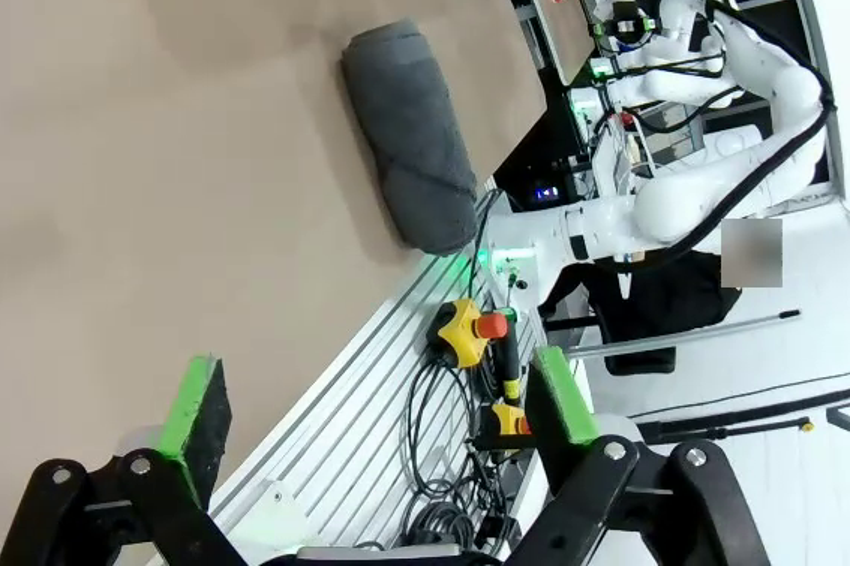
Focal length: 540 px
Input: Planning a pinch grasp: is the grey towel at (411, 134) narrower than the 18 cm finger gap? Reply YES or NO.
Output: YES
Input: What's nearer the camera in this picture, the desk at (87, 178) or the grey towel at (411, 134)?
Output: desk
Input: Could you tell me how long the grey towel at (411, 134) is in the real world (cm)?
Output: 20.2
